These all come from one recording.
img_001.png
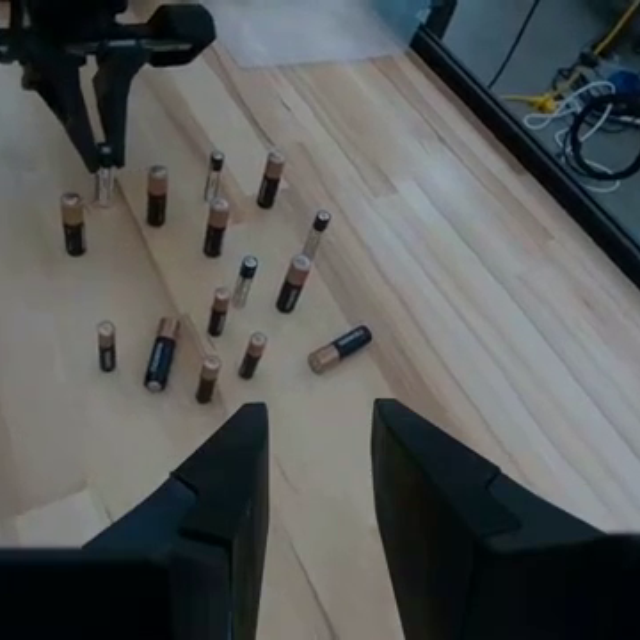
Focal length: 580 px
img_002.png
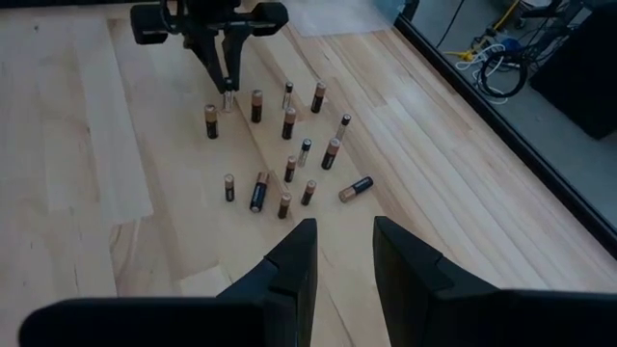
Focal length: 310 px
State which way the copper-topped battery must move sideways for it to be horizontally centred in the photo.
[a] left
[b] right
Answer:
b
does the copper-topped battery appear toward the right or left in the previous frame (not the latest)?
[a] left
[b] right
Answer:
a
